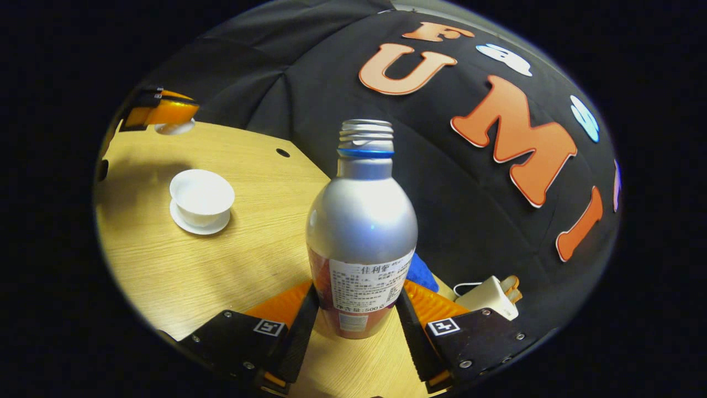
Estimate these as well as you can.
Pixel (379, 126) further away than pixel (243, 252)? no
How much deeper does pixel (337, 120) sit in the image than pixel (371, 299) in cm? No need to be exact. 38 centimetres
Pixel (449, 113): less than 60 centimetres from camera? yes
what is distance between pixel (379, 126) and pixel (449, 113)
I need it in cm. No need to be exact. 37 centimetres
